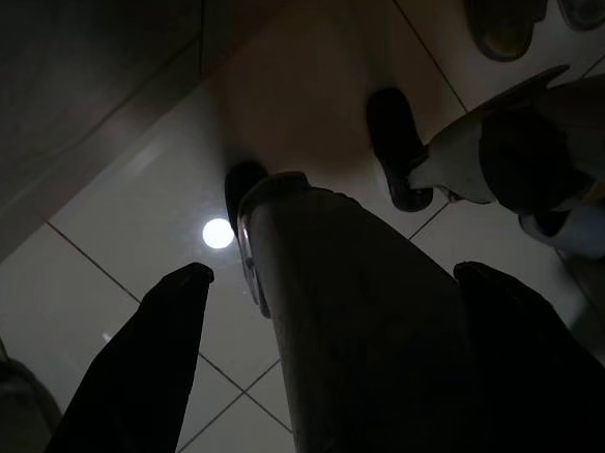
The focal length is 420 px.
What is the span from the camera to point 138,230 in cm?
58.0

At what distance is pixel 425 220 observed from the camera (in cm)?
66.3

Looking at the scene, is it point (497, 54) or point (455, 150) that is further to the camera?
point (497, 54)

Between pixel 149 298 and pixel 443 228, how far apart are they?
0.64m

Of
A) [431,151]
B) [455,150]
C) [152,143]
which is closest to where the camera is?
[455,150]

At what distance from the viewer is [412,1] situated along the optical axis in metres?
0.59

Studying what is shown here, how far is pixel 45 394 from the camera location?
0.59 meters

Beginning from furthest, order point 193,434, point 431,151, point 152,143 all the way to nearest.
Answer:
1. point 193,434
2. point 152,143
3. point 431,151

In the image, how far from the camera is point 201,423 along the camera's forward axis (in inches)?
25.99

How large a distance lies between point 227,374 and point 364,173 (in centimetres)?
37.5

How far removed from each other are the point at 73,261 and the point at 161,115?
23.3 centimetres

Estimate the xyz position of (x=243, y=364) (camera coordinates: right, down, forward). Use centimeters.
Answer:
(-9.1, 21.5, 65.9)

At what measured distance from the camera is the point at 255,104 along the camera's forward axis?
57.2 centimetres

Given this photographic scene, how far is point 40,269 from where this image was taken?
0.56m

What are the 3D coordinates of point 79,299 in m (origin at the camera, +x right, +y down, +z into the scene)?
(-0.309, 0.101, 0.583)

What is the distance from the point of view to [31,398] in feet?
1.90

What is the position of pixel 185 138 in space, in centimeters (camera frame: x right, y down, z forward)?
(-15.6, -11.9, 56.3)

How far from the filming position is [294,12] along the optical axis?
0.55 metres

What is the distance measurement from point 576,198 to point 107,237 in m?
0.54

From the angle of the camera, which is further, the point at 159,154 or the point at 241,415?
the point at 241,415

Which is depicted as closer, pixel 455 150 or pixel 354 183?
pixel 455 150

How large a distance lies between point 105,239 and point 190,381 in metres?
0.53

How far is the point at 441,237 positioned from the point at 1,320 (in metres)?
0.65
